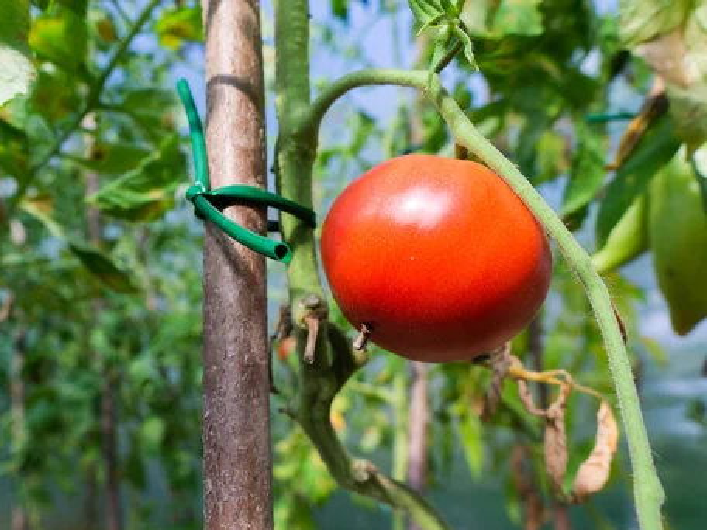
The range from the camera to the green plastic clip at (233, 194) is 305 millimetres.
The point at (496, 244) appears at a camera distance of 291 millimetres.
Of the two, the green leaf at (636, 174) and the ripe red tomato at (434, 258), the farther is the green leaf.
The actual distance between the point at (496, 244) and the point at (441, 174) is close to 28 millimetres.
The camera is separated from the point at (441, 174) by 294 millimetres.
